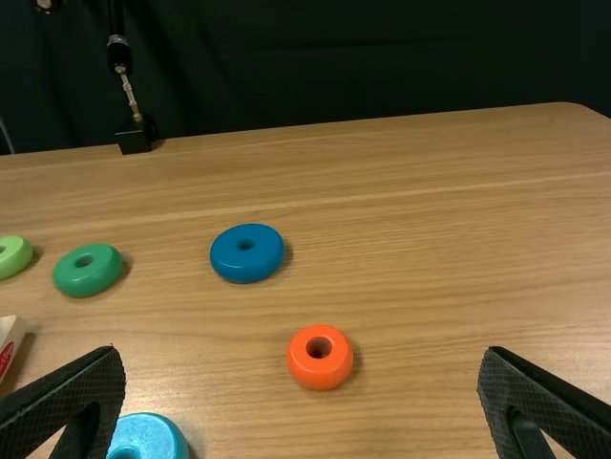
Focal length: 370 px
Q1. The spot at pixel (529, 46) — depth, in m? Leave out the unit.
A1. 0.611

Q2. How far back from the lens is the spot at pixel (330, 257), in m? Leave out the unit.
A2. 0.341

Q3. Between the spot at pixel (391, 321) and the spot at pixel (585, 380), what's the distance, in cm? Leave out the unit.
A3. 12.3

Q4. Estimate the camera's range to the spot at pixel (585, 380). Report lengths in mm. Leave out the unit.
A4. 229

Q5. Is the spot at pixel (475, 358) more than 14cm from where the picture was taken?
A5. Yep

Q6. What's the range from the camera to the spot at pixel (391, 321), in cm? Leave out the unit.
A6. 27.8

